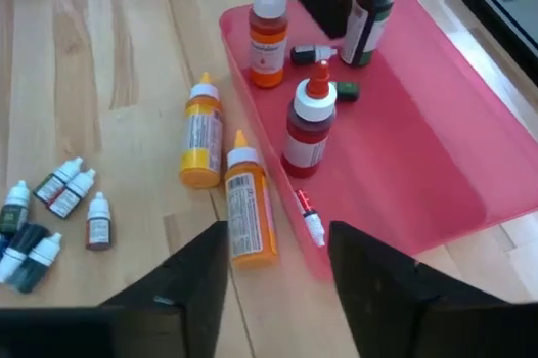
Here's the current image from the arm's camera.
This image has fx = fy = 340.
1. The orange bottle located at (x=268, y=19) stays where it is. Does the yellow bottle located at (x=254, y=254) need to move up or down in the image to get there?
up
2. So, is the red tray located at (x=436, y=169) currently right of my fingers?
Yes
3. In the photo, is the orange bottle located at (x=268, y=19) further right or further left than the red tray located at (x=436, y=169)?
left
